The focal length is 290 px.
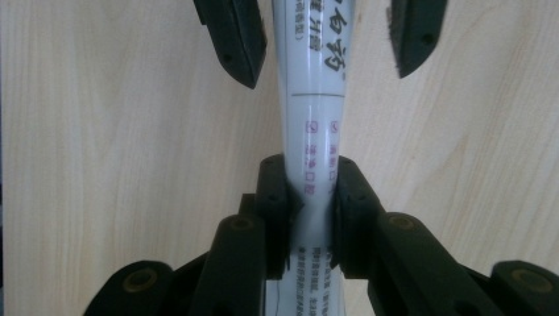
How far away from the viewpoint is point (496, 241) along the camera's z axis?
0.165 m

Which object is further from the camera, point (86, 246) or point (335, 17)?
point (86, 246)

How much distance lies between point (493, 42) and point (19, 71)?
255 mm

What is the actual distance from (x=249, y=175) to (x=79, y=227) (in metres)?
0.118

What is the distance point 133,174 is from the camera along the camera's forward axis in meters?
0.172

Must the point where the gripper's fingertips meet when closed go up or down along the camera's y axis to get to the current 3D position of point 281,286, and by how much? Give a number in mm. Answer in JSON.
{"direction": "down", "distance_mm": 30}

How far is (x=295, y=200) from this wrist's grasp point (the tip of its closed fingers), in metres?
0.038

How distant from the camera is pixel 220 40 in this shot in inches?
3.24

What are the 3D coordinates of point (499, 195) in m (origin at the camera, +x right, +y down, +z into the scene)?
(0.123, 0.021, 0.159)

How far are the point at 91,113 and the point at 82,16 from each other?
52 mm

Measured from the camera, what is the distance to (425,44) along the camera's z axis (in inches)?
2.98

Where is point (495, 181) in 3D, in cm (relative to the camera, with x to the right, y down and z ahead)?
(11.9, 1.3, 15.7)

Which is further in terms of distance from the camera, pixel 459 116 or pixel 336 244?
pixel 459 116

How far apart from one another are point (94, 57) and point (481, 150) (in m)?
0.218

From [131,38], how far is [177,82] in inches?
1.30

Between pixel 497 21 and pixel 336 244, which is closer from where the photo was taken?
pixel 336 244

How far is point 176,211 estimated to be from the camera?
176 mm

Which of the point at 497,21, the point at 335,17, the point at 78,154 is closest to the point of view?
the point at 335,17

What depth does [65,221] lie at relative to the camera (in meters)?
0.183

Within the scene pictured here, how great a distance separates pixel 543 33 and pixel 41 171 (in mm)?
286

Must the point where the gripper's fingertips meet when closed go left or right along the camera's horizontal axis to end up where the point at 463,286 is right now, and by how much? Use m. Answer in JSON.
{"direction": "right", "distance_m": 0.021}

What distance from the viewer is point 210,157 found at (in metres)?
0.166

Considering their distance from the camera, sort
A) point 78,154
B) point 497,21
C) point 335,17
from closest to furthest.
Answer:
point 335,17 → point 497,21 → point 78,154

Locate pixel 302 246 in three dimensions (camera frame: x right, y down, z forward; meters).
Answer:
(0.006, 0.024, 0.076)

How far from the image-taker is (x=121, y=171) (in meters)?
0.172

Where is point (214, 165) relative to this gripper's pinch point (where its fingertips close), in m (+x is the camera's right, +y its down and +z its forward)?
(-0.046, -0.002, 0.054)

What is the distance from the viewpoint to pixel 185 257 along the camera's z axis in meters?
0.183
